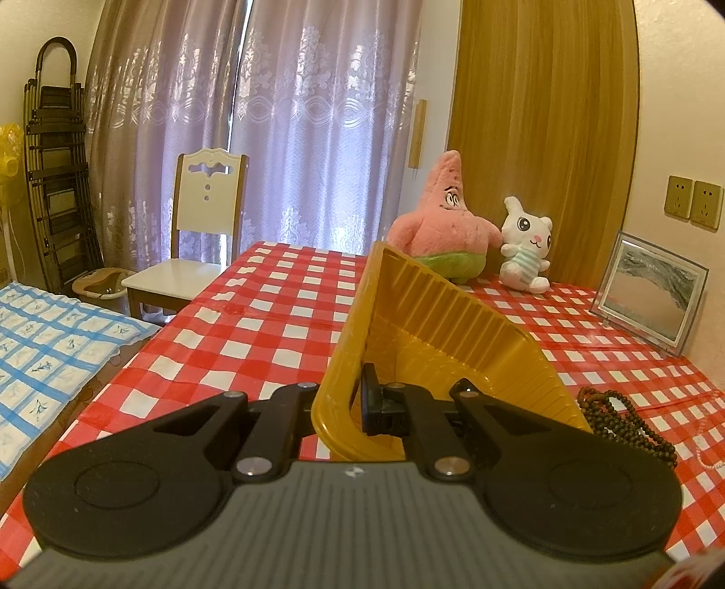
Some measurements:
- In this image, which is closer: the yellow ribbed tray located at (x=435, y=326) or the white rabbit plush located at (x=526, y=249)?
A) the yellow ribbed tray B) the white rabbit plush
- A) the yellow ribbed tray
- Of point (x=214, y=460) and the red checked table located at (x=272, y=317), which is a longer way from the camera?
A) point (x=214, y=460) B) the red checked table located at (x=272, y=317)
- B) the red checked table located at (x=272, y=317)
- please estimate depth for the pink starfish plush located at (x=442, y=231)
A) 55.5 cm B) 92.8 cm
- A) 55.5 cm
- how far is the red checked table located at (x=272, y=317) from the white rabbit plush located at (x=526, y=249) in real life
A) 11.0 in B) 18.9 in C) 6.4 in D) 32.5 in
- B) 18.9 in
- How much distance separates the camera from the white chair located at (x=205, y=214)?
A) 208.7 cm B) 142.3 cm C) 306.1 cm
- B) 142.3 cm
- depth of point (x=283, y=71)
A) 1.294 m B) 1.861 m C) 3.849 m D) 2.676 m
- A) 1.294 m
